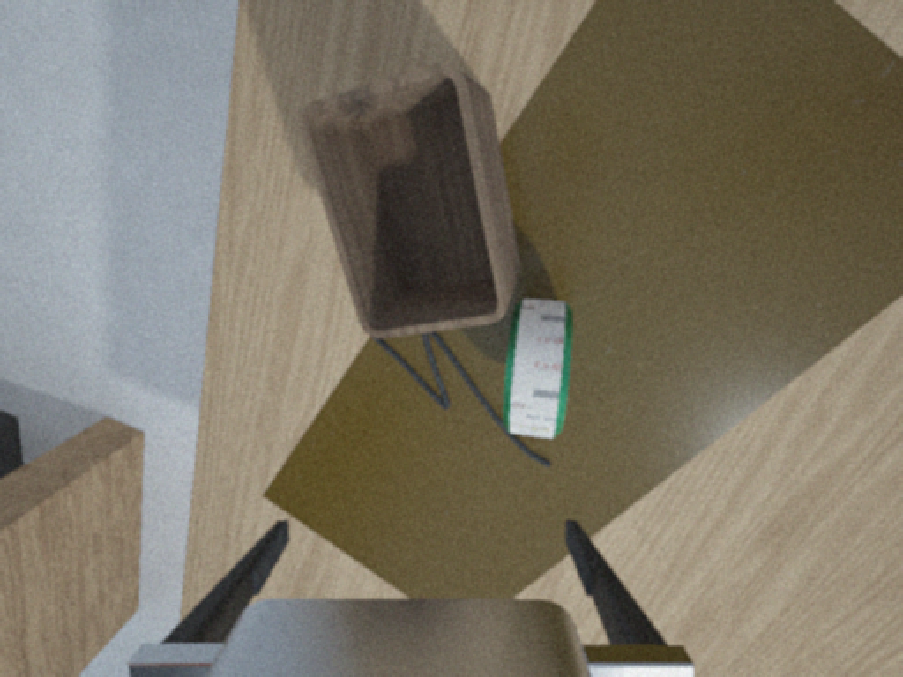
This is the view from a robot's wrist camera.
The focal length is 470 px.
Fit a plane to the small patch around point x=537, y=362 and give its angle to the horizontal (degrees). ~29 degrees
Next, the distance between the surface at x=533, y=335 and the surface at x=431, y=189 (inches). ~4.8 inches
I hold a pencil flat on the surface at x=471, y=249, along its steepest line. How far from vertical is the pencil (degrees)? ~90 degrees
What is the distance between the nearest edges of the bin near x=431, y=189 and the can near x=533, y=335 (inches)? ~0.3 inches
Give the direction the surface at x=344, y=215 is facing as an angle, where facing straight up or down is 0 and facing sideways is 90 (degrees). ~89 degrees
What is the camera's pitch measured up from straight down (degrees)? ~25 degrees
